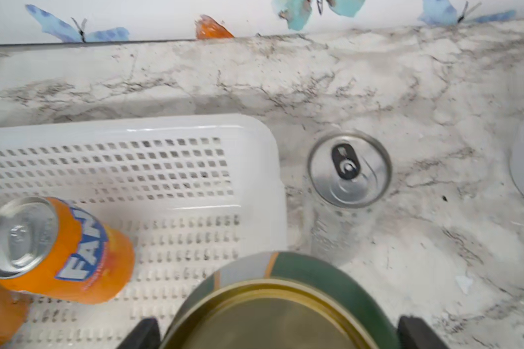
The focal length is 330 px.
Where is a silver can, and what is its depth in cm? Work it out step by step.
Pixel: (347, 164)
Edge pixels: (305, 193), (381, 201)
Span in pixels = √((381 − 305)² + (201 − 193)²) = 76 px
Physical span ≈ 4.5 cm
Distance = focal length × physical span / span in pixels = 330 × 4.5 / 76 = 19.5 cm
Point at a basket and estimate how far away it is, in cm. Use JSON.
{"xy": [178, 180], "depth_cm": 32.8}
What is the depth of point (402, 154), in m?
0.37
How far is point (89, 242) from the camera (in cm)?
25.4
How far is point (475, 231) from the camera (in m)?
0.33
